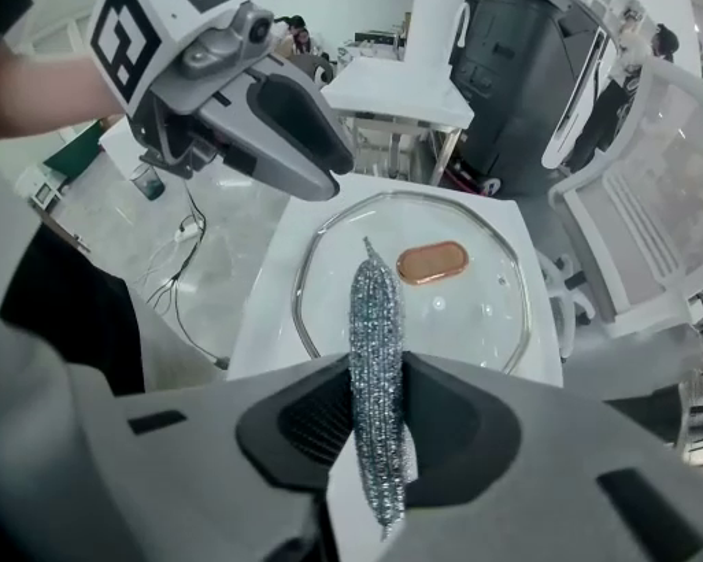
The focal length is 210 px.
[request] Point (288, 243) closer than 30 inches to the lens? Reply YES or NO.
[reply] YES
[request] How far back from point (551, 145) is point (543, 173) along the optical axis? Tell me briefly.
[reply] 6.6 inches behind.
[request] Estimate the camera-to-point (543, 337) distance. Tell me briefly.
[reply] 8.3 inches from the camera.
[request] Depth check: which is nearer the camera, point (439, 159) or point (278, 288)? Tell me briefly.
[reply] Point (278, 288), I think.
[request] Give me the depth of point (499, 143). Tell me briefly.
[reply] Roughly 25.9 inches from the viewpoint.
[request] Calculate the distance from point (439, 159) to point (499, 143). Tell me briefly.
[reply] approx 15.1 inches
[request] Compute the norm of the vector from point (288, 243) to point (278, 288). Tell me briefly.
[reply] roughly 2.6 inches
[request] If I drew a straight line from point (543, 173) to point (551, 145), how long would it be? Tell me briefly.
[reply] Somewhere around 7.9 inches.
